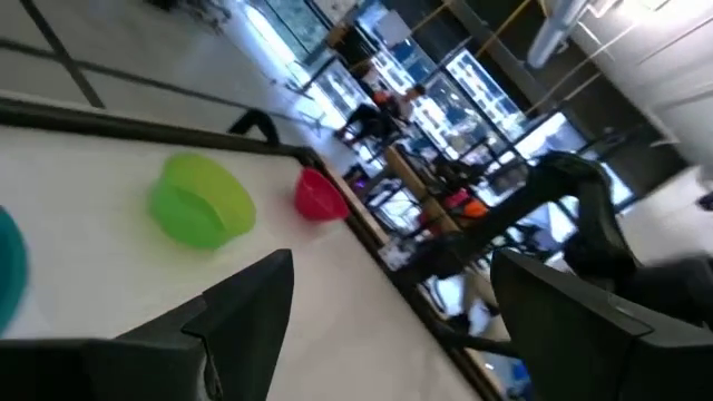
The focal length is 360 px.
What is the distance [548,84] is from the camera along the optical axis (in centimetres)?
365.0

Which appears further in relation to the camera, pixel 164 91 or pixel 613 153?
pixel 613 153

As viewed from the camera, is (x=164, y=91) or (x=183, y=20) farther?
(x=183, y=20)

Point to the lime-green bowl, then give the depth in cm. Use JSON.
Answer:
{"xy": [201, 201], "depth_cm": 41.7}

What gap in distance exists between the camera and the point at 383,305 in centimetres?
69.9

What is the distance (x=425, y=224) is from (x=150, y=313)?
1.685 meters

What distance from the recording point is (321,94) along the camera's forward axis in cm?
385.4

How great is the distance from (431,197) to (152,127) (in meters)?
1.570

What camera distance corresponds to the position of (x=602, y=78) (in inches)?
140.22

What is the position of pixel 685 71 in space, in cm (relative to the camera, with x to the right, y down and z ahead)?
(258.6, -104.3, 283.3)

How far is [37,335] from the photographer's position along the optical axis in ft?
0.804

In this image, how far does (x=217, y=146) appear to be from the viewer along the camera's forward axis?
58.4 centimetres

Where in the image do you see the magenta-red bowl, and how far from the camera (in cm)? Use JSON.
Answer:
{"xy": [320, 195], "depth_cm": 68.3}

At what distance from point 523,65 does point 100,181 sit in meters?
4.088

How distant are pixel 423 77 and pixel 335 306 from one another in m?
3.571

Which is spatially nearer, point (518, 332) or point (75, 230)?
point (518, 332)

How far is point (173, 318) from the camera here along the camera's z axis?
0.214 feet

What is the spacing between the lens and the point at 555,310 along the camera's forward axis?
0.076 m

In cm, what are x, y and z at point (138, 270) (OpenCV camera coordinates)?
(-21.2, 6.4, 34.3)
